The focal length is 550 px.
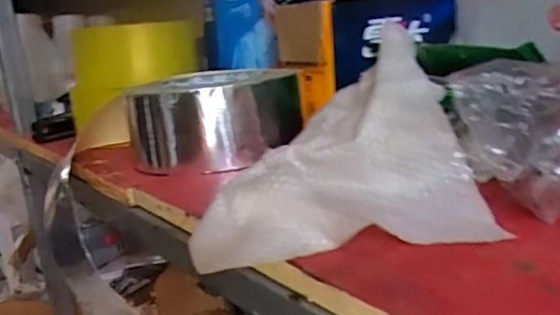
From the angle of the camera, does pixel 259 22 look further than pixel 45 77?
No

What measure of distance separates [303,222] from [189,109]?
13.1cm

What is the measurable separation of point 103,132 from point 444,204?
27.7 cm

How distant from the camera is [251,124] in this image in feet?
1.132

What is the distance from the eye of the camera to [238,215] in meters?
0.233

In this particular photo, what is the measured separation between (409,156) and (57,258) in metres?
0.496

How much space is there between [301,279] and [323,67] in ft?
0.744

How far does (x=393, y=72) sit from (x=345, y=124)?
0.033 metres

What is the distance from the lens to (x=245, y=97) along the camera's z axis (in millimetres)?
341

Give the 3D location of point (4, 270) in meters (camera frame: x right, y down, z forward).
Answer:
(-0.572, 0.235, 1.147)

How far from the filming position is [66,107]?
62.7 cm

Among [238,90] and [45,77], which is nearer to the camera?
[238,90]

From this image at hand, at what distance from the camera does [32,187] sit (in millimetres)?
584

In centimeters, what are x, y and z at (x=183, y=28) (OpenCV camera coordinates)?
(-8.5, -11.5, 48.8)

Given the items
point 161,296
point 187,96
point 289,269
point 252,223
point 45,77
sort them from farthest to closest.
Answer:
point 45,77 > point 161,296 > point 187,96 > point 252,223 > point 289,269

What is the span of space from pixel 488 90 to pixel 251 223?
0.348 ft

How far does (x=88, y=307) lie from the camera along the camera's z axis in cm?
62.8

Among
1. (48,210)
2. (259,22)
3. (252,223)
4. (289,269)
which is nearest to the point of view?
(289,269)

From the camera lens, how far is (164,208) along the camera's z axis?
0.960 feet

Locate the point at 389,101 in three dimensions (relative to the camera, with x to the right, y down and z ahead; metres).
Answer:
(0.049, -0.025, 0.249)

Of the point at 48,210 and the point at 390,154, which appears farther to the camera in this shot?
the point at 48,210

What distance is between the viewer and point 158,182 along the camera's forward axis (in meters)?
0.345

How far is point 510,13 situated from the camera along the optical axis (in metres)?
0.399
